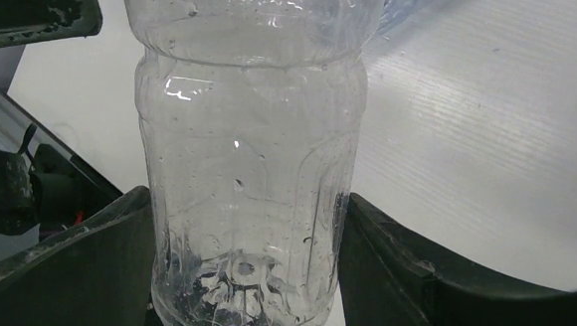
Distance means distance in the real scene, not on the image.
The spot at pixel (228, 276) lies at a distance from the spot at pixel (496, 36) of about 32.2 cm.
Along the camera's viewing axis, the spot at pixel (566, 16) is 33.3 cm out.
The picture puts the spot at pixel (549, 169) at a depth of 33.2 cm.
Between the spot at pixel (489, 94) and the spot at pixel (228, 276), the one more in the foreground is the spot at pixel (228, 276).
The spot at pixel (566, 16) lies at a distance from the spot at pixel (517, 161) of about 11.5 cm.
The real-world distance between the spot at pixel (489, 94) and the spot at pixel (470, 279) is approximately 31.6 cm.
